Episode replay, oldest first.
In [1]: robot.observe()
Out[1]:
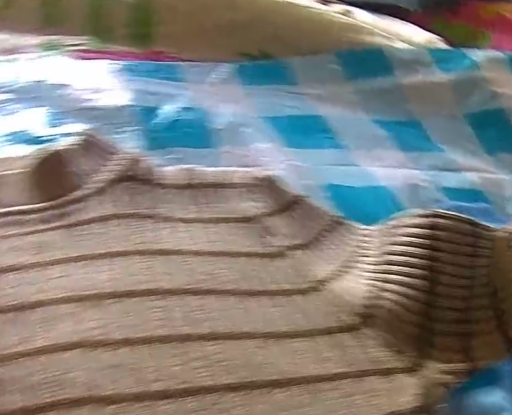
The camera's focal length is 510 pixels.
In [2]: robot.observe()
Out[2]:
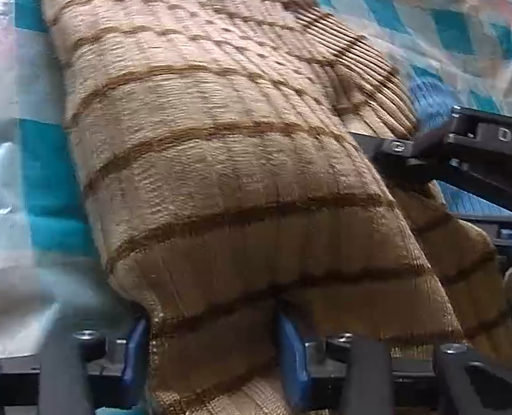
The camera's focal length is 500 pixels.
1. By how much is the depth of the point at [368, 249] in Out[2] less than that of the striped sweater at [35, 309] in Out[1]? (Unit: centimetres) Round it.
5
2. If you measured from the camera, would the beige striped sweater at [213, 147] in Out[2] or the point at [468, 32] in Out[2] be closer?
beige striped sweater at [213, 147] in Out[2]
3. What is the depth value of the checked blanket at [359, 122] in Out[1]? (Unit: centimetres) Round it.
45
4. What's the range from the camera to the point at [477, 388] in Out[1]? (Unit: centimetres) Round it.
24
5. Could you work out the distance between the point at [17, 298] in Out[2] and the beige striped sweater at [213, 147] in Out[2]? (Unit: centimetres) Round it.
7
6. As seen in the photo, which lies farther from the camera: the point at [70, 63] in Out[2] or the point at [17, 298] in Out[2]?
point at [70, 63] in Out[2]
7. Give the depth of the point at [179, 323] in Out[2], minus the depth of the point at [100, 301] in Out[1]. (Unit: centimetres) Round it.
-9
